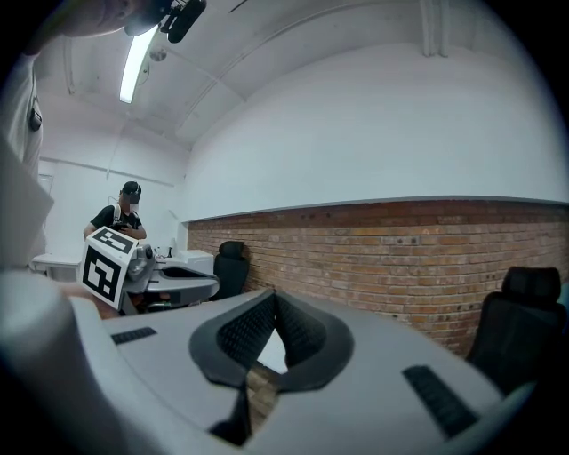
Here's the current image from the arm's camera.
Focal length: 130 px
Question: Can you tell how far the surface at (392, 256) is from the camera? Tell me briefly.
Answer: The surface at (392, 256) is at a depth of 638mm.

Question: Tell which is farther away: the surface at (353, 142) or the surface at (168, 246). Answer in a sentence.
Answer: In terms of distance to the camera, between the surface at (353, 142) and the surface at (168, 246) the larger belongs to the surface at (168, 246).

Question: How far does the camera sit from the surface at (272, 234)? Answer in a sentence.
Answer: The surface at (272, 234) has a depth from the camera of 1090mm.

Question: At what distance from the camera does the surface at (295, 164) appear? Answer in a sentence.
Answer: The z-distance from the camera to the surface at (295, 164) is 869mm.

